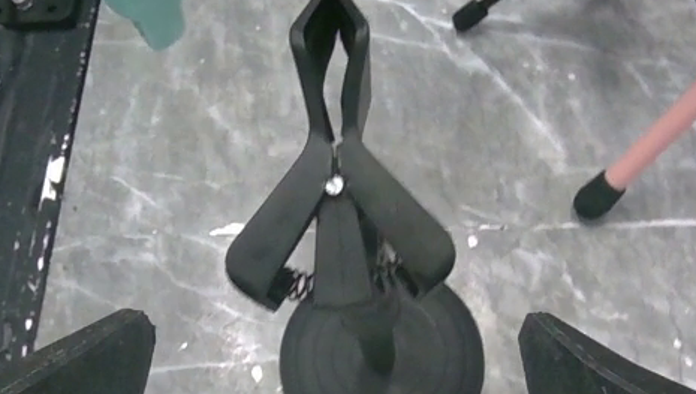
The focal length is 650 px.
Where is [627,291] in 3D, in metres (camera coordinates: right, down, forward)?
(0.154, 0.052, 0.352)

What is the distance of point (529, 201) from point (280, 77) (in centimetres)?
17.9

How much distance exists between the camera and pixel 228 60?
0.44 metres

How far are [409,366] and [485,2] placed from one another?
0.23 m

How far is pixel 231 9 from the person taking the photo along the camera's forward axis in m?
0.46

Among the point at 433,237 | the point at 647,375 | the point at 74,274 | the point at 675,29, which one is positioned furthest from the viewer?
the point at 675,29

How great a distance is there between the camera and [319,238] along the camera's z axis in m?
0.15

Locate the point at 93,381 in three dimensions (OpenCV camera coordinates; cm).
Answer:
(-4.7, 3.4, 11.9)

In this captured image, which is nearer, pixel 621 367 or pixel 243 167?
pixel 621 367

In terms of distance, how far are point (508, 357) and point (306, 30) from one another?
24.8 cm

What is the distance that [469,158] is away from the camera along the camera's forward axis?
396mm

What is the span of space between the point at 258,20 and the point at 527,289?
0.838 feet

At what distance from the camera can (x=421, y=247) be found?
14.2 centimetres

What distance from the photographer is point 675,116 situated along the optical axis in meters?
0.32

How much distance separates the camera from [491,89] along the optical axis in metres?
0.41

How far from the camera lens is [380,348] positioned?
1.074 ft

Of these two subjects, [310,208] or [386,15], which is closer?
[310,208]

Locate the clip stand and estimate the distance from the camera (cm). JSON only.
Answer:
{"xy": [350, 220], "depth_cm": 14.6}
